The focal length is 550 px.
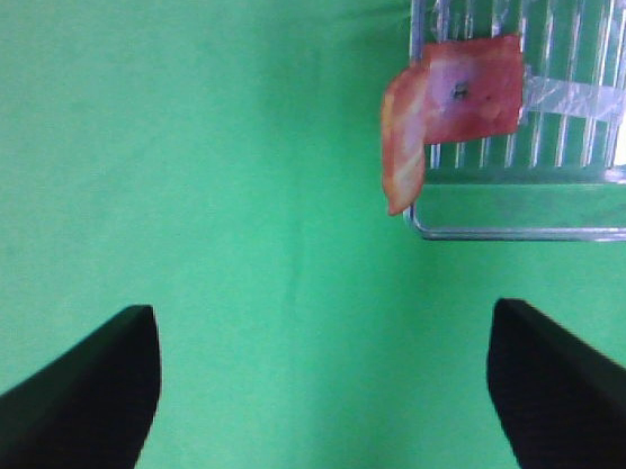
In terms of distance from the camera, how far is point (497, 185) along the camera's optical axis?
25.7 cm

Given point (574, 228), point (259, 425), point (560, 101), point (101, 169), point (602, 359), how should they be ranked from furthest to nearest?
point (259, 425), point (101, 169), point (560, 101), point (574, 228), point (602, 359)

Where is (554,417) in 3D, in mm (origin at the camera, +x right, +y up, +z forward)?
(40, -30, 95)

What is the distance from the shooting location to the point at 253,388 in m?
0.309

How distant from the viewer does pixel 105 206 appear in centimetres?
27.3

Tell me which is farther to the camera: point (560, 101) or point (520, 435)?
point (560, 101)

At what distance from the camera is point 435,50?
23.2 cm

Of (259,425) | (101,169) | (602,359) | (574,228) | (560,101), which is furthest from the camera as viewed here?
(259,425)

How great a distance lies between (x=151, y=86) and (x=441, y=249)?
15.7cm

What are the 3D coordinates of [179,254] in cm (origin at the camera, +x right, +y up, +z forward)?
(-6.7, -1.0, 28.1)

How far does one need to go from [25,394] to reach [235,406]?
240 mm

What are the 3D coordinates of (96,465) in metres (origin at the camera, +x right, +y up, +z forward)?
(-0.035, -0.037, 0.094)

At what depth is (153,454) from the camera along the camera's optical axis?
0.330 meters

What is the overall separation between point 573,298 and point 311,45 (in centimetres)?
17.7

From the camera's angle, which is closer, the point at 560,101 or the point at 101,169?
the point at 560,101

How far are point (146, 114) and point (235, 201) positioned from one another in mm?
57

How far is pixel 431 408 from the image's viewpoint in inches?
12.09

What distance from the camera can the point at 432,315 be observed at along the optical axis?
0.286m

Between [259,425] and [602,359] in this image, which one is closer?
[602,359]

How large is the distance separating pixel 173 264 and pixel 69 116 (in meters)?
0.086

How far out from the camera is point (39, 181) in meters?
0.270

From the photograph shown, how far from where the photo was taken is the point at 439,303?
0.927ft
